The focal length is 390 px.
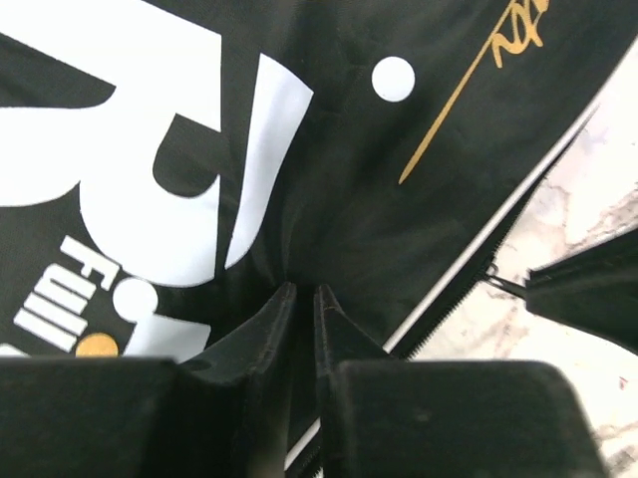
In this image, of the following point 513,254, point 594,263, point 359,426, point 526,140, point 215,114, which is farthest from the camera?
point 513,254

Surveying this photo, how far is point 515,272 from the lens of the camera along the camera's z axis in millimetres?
196

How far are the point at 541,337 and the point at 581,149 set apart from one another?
0.10 m

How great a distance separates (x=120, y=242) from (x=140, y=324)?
0.03 metres

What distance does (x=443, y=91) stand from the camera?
153 mm

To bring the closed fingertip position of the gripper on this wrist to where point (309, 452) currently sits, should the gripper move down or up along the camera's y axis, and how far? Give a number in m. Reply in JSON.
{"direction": "down", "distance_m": 0.063}

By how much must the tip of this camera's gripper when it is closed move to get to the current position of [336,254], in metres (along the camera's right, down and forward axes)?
(0.012, -0.015, 0.002)

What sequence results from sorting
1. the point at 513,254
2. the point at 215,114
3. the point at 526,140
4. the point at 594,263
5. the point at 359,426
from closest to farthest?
the point at 359,426
the point at 594,263
the point at 215,114
the point at 526,140
the point at 513,254

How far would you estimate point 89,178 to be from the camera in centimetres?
13.6

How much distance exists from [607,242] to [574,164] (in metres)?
0.10

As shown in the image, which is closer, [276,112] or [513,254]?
[276,112]

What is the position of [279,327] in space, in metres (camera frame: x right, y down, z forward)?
(-0.011, 0.022, 0.103)

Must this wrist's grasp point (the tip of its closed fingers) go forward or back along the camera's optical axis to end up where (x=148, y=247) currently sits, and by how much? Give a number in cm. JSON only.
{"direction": "back", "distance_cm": 2.4}

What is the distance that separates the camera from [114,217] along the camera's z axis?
0.13 metres

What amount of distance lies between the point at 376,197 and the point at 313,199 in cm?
2.5

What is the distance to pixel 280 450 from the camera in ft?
0.36

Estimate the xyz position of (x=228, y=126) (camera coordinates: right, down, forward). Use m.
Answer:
(-0.033, -0.041, 0.136)

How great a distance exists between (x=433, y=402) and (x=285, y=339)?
0.280ft

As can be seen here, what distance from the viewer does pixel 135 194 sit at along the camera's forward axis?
0.13 m

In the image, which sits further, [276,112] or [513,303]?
[513,303]

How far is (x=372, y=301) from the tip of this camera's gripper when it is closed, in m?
0.03

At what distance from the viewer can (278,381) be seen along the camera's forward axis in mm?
103

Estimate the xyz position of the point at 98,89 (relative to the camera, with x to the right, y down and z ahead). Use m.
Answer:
(-0.078, -0.054, 0.134)

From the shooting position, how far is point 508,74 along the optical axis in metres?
0.16

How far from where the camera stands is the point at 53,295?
118 millimetres

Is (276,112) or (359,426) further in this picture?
(276,112)
